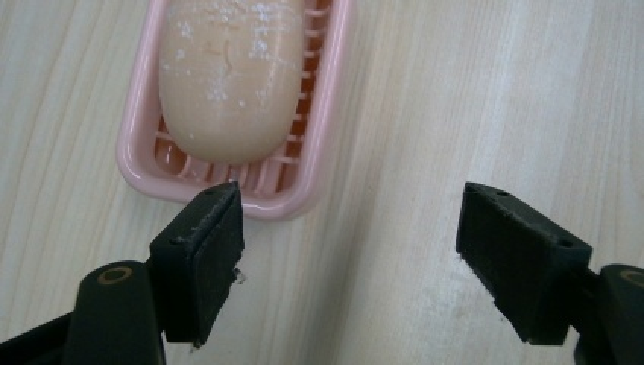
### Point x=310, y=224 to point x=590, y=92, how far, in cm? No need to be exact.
Roughly 15 centimeters in a straight line.

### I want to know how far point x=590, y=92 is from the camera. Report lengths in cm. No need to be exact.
About 16 centimeters.

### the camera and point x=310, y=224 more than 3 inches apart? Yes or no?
Yes.

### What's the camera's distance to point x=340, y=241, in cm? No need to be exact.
I'd say 16 centimeters.

